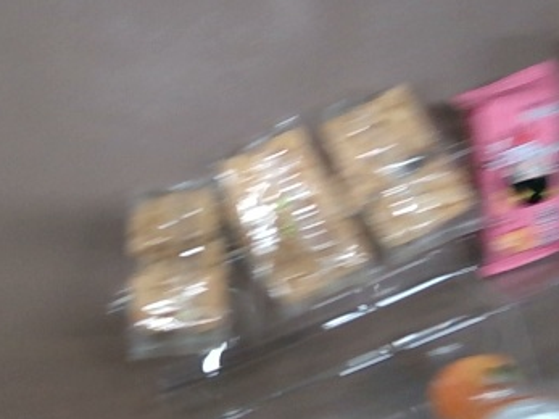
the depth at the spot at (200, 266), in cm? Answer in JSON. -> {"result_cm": 40.7}
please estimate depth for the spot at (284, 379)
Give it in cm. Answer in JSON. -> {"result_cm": 46.8}
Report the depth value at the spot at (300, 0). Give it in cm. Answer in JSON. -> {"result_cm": 44.0}
